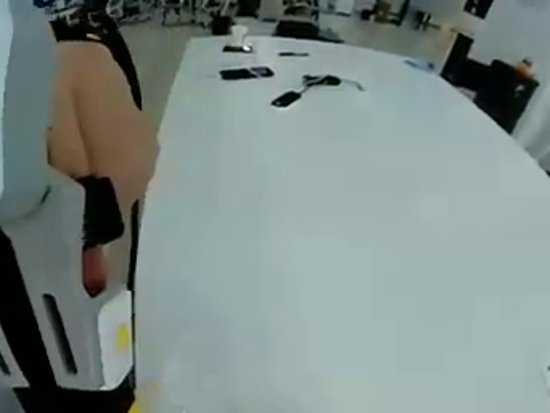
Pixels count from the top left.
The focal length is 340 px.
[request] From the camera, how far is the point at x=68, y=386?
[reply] That's 8.5 centimeters.
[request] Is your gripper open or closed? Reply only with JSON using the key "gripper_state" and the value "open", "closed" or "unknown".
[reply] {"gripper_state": "unknown"}
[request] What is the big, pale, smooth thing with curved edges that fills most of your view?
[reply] It's a large white table.
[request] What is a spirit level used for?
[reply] A spirit level is used to check whether a surface is perfectly horizontal or vertical.
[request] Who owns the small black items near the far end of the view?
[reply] I can't tell who owns them from a photo.
